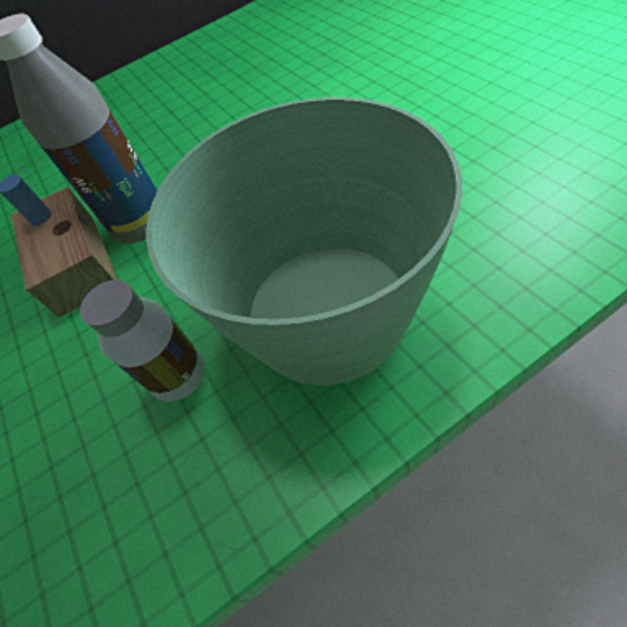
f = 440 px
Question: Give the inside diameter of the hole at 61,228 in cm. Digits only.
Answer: 1.7

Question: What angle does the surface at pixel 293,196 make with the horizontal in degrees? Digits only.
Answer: 78

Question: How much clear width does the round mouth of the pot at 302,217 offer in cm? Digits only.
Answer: 15.6

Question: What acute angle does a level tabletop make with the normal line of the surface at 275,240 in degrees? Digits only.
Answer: 13

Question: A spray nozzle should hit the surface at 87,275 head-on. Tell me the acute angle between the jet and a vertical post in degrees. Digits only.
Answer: 90

